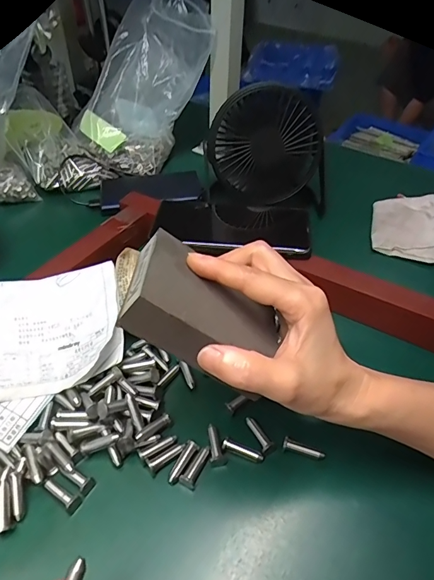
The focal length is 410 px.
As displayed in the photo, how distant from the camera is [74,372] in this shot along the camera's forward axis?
1.080ft

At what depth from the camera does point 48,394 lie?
0.322 metres

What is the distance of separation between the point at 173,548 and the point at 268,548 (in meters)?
0.066

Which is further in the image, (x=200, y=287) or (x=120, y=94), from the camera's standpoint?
(x=120, y=94)

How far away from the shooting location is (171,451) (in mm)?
293

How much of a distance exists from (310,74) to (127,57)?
1636 mm

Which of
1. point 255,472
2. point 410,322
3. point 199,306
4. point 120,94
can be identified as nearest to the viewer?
point 199,306

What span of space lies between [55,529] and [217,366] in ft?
0.562

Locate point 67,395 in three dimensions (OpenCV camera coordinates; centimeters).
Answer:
(-11.9, 8.4, 32.3)

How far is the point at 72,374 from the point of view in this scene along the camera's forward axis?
329 mm

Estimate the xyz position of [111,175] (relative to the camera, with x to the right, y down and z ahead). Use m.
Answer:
(-0.143, -0.155, 0.553)

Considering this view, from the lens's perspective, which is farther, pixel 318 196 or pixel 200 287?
pixel 318 196

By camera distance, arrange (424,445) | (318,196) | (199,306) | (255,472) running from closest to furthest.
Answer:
(199,306), (424,445), (255,472), (318,196)

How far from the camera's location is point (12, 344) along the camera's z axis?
0.333 m

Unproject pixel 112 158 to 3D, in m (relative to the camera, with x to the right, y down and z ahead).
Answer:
(-0.139, -0.175, 0.542)

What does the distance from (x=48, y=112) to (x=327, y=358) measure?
495 millimetres

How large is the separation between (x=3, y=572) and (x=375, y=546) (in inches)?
9.20

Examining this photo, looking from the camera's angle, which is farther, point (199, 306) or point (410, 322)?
point (410, 322)

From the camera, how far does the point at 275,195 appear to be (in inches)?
19.26

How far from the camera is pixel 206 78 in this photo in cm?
53.3

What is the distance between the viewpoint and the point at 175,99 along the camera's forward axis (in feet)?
1.828

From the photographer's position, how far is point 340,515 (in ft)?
0.878

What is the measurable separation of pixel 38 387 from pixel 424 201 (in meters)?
0.463
